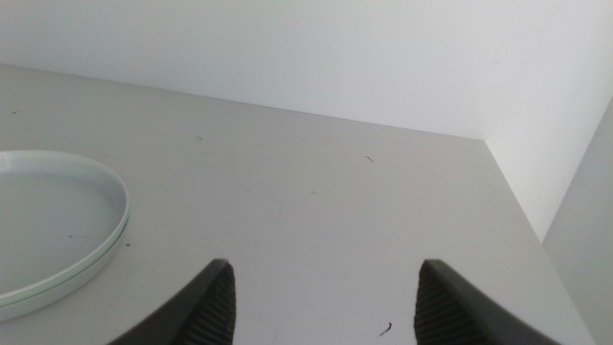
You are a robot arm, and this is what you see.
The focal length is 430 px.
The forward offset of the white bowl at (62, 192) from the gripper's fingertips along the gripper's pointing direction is twenty-six centimetres.
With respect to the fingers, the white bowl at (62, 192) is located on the left.
